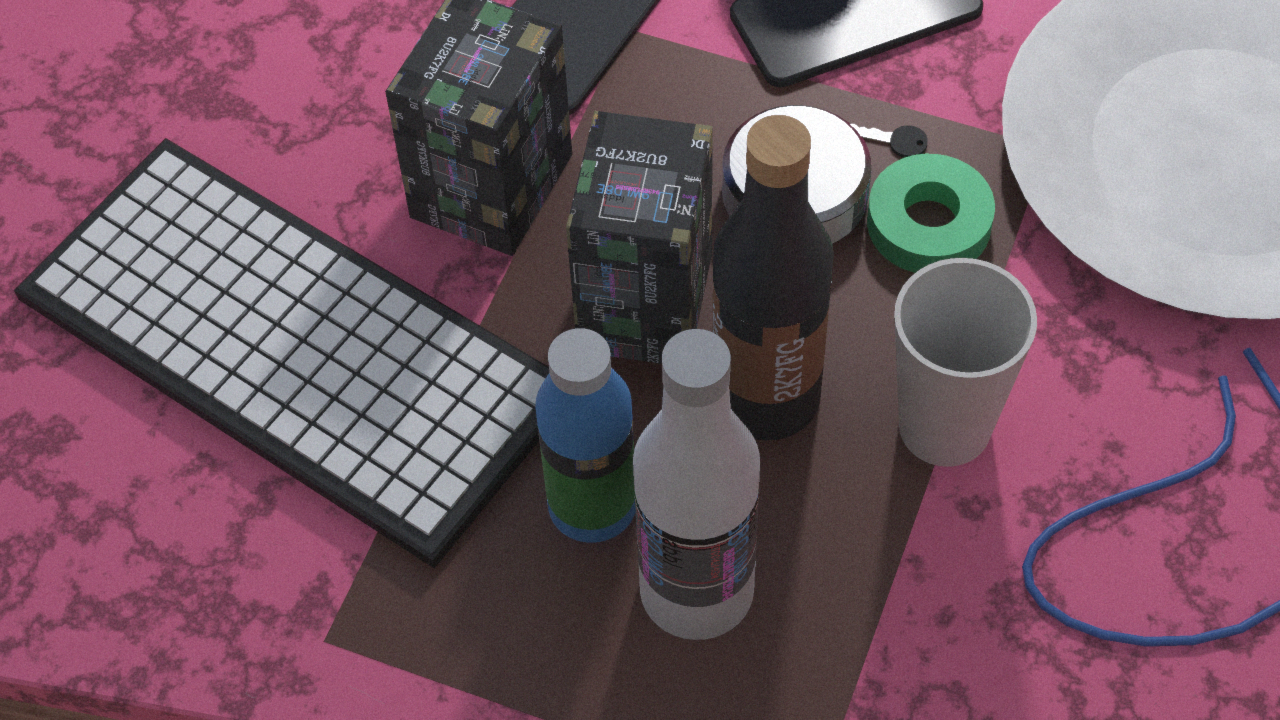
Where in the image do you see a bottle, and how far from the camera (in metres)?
[586, 439], 1.090 metres

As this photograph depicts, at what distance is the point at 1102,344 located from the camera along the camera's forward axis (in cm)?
124.0

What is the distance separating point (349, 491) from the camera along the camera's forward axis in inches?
46.70

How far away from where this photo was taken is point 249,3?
138.3cm

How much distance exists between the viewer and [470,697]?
113.9cm

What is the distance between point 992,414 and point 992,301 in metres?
0.06

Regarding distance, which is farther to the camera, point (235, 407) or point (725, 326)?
point (235, 407)

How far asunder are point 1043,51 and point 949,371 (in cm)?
30.3

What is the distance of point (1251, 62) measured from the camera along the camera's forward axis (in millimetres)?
1336

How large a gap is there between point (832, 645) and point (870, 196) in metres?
0.27

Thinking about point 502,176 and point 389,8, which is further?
point 389,8

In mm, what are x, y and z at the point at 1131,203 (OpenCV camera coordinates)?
(284, -90, 1284)

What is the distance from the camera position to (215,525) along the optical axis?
1.19 metres

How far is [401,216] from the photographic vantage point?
1296mm

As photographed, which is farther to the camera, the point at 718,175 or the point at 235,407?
the point at 718,175

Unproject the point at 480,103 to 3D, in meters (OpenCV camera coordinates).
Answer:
(-0.085, -0.137, 1.186)

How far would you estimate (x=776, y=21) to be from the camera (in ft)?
4.45

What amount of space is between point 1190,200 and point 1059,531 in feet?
0.76
